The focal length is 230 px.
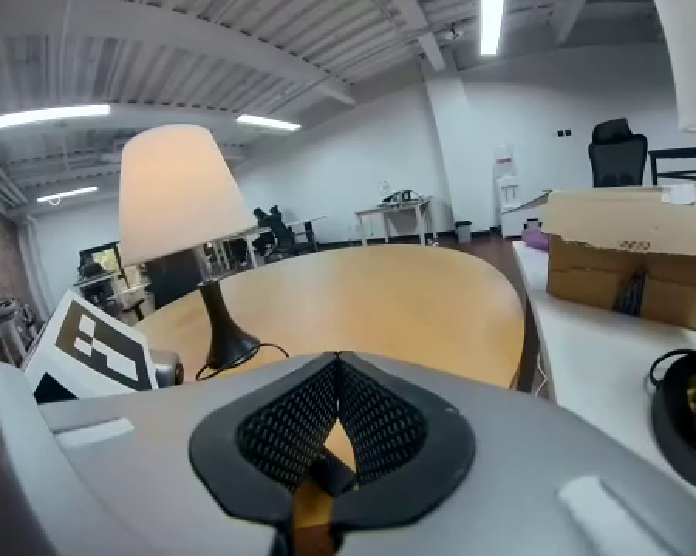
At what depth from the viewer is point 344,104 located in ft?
11.693

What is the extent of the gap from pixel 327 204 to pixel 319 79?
7.998ft

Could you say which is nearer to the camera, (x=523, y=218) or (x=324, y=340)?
(x=324, y=340)

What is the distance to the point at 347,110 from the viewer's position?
11.800ft

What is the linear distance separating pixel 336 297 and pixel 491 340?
341 millimetres

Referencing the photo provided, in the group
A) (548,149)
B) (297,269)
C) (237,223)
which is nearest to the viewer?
(237,223)

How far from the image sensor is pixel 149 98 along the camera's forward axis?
1947 mm

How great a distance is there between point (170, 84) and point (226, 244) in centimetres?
361.5

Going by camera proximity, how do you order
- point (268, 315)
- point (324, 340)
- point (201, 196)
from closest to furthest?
point (201, 196) < point (324, 340) < point (268, 315)

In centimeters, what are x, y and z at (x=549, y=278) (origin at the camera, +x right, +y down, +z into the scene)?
(30.8, 1.3, 29.8)

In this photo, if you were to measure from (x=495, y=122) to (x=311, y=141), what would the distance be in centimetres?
338.8

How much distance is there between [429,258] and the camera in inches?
27.00

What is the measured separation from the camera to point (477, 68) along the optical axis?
2.394 metres

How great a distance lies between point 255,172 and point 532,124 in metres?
5.736

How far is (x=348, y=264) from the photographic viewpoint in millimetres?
794

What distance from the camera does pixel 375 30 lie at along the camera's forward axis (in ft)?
6.144

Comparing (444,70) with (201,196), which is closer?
(201,196)

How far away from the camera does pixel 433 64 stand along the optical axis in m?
2.339

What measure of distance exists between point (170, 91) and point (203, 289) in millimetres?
3730

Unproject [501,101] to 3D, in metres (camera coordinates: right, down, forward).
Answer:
(2.348, -2.507, 2.482)

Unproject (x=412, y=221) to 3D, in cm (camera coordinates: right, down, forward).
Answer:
(117.0, -99.9, 404.9)

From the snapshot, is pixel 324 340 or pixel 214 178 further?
pixel 324 340

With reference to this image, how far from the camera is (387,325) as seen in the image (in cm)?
39.8
